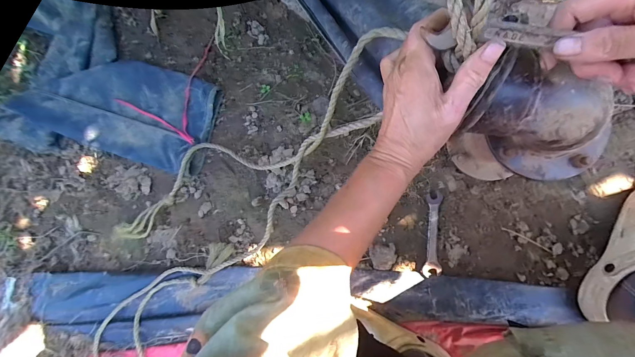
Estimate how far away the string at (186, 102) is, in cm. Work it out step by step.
Opposite edges: (116, 100), (213, 39)
Real span parallel to the image plane ≈ 24.1 cm
Span in pixels = √((213 - 116)² + (100 - 39)²) = 115 px
Focal length ≈ 290 px
Depth = focal length · real span / span in pixels = 290 · 24.1 / 115 = 60.8 cm
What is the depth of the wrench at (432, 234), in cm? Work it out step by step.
Opposite edges: (435, 190), (428, 277)
Real span parallel to the image plane ≈ 16.4 cm
Span in pixels = √((435 - 428)² + (277 - 190)²) = 87 px
Depth = focal length · real span / span in pixels = 290 · 16.4 / 87 = 54.7 cm
